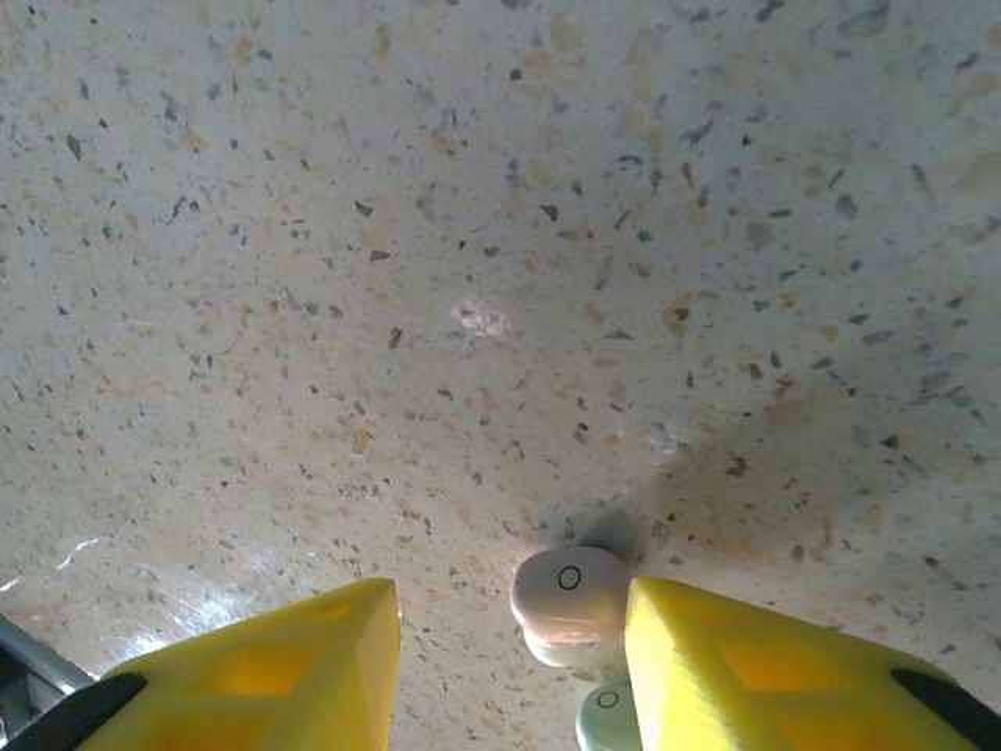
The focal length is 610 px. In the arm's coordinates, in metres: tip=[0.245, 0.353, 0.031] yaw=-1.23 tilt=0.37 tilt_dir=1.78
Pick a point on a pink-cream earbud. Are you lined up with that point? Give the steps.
Pink-cream earbud: pixel (568, 603)
Where the gripper would land: (537, 559)
Error right in the picture ≈ 0.007 m
Error up in the picture ≈ -0.004 m
Picture right, in the arm's axes = (cos(yaw), sin(yaw)) = (cos(-1.23), sin(-1.23)) = (0.334, -0.942)
Picture up, in the arm's axes = (-sin(yaw), cos(yaw)) = (0.942, 0.334)
Move = error right · picture right + error up · picture up = 0.007 · (0.334, -0.942) + (-0.004) · (0.942, 0.334) = (-0.001, -0.008) m
Goal = tip + move = (0.245, 0.353) + (-0.001, -0.008) = (0.244, 0.345) m
Distance to move = √((-0.001)² + (-0.008)²) = 0.008 m
Lined up (within 0.02 m)? 0.008 < 0.02, so yes
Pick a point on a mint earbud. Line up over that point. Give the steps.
Mint earbud: pixel (607, 722)
Where the gripper would land: (537, 559)
Error right in the picture ≈ 0.015 m
Error up in the picture ≈ -0.034 m
Picture right, in the arm's axes = (cos(yaw), sin(yaw)) = (cos(-1.23), sin(-1.23)) = (0.334, -0.942)
Picture up, in the arm's axes = (-sin(yaw), cos(yaw)) = (0.942, 0.334)
Move = error right · picture right + error up · picture up = 0.015 · (0.334, -0.942) + (-0.034) · (0.942, 0.334) = (-0.027, -0.025) m
Goal = tip + move = (0.245, 0.353) + (-0.027, -0.025) = (0.218, 0.328) m
Distance to move = √((-0.027)² + (-0.025)²) = 0.037 m
Lined up before the move (within 0.02 m)? 0.037 ≥ 0.02, so no
